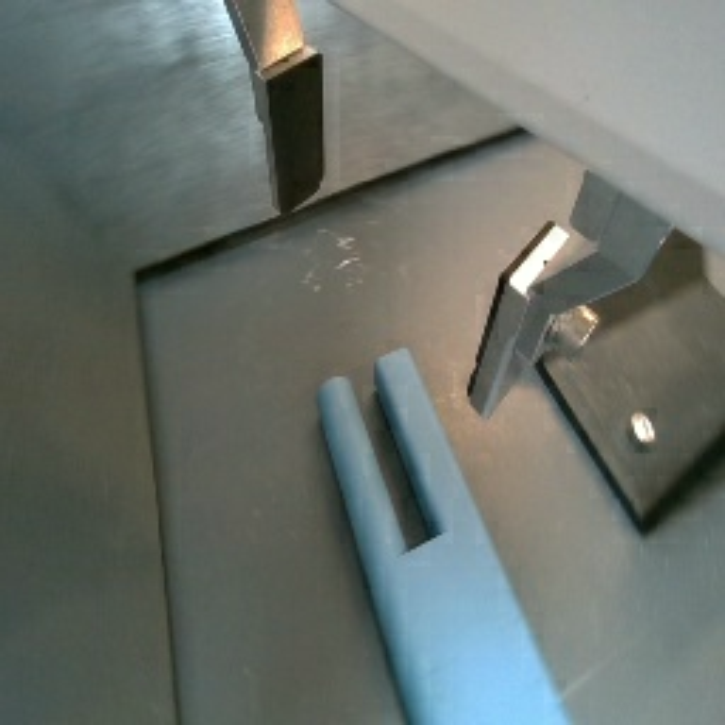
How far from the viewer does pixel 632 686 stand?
0.176 meters

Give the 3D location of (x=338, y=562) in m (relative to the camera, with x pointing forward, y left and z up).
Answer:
(0.202, 0.007, -0.067)

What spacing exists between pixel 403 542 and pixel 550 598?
67mm

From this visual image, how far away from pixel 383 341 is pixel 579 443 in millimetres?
111

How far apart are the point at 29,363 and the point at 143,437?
0.180 ft

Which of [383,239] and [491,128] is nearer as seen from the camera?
[383,239]

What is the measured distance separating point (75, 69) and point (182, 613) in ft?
0.804

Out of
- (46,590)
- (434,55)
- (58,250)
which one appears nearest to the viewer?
(434,55)

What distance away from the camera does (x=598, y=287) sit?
0.313 ft

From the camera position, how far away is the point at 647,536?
0.663 feet

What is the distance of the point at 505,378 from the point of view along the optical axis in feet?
0.409

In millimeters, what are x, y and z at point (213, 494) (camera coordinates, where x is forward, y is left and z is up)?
(219, 70, -48)

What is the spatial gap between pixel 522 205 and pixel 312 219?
14.7 cm

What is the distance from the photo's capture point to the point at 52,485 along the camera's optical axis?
0.179 meters

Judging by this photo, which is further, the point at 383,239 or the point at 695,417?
the point at 383,239

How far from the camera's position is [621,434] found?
0.219 meters

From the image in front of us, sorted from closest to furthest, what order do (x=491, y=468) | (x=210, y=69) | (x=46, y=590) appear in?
(x=46, y=590) < (x=491, y=468) < (x=210, y=69)

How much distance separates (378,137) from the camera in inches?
12.25

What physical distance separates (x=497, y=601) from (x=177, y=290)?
0.229 meters

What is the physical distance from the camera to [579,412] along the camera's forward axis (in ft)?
0.741

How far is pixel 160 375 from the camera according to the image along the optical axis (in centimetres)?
25.4

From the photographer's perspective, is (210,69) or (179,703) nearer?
(179,703)

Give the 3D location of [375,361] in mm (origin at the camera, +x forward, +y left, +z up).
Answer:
(253, -12, 2)
